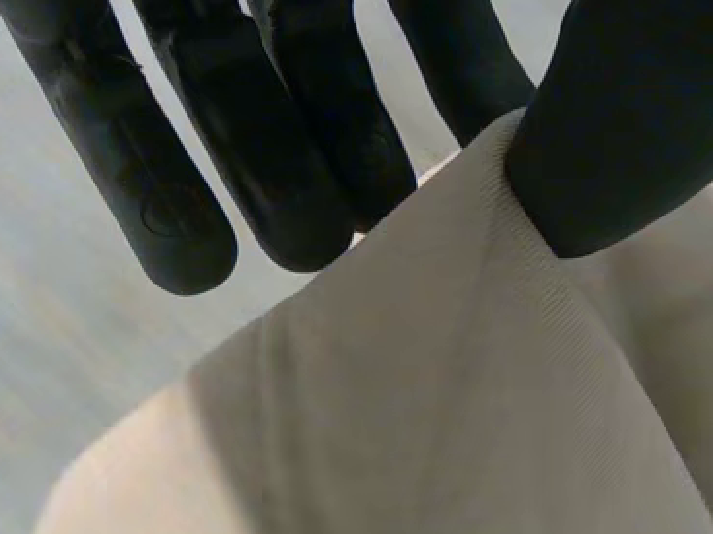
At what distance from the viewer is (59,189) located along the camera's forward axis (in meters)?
0.632

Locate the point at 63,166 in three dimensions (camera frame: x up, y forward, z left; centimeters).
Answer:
(8.3, 63.5, 24.0)

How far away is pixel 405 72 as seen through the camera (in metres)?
0.667

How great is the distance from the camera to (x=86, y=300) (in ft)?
2.041

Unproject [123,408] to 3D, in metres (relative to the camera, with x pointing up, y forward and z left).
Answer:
(-0.113, 0.612, 0.185)

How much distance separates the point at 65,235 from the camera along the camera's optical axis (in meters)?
0.628

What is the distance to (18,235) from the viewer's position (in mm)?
625

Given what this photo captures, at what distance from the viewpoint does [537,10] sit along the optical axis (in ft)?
2.236

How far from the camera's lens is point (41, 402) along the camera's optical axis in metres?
0.609

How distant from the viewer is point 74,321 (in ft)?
2.031
